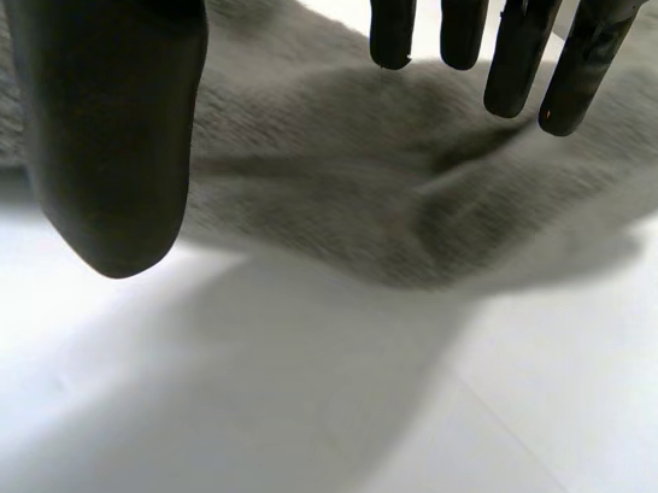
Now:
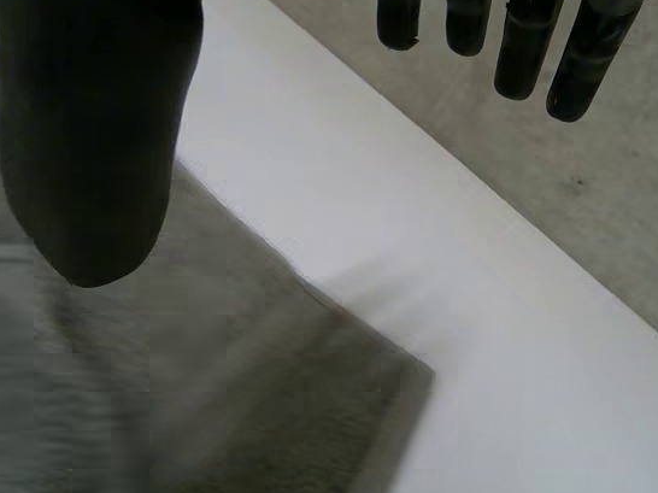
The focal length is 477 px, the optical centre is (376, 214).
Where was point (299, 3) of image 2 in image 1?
out of view
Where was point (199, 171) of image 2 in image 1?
out of view
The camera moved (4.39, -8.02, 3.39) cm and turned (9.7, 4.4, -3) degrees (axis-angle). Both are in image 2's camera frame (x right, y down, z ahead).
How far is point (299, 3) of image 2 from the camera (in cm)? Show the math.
Same point in image 1: out of view, so can't triangulate
Depth ≈ 76.3 cm
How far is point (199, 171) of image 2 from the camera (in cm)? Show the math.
Same point in image 1: out of view, so can't triangulate
Depth ≈ 33.7 cm
